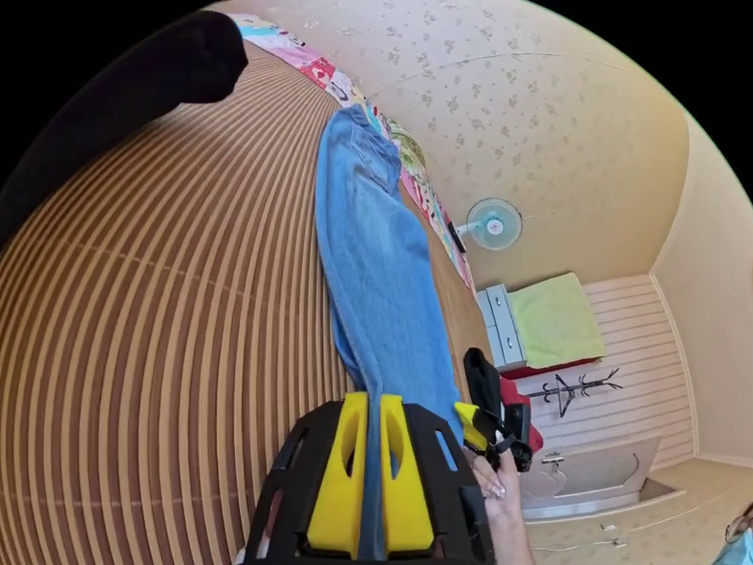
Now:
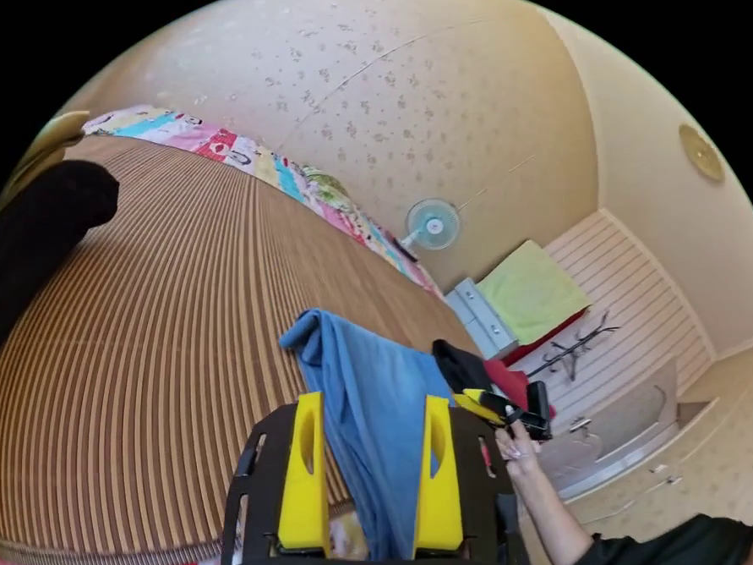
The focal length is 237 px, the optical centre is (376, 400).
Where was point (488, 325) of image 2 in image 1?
[504, 336]
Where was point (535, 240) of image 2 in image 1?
[578, 275]
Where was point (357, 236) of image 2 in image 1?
[424, 211]
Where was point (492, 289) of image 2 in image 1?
[520, 304]
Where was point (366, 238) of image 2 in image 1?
[430, 216]
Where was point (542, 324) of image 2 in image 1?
[555, 355]
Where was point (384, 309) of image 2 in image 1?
[440, 303]
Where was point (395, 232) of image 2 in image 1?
[454, 216]
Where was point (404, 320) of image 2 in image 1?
[451, 317]
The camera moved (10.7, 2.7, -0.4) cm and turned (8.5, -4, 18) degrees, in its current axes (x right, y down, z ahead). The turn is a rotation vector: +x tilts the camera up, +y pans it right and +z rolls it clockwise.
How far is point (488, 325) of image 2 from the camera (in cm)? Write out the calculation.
Match in image 1: (504, 336)
Lens distortion: too large to triangulate
Depth ≈ 222.7 cm
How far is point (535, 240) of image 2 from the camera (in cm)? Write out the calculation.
Match in image 1: (578, 275)
Lens distortion: too large to triangulate
Depth ≈ 191.1 cm
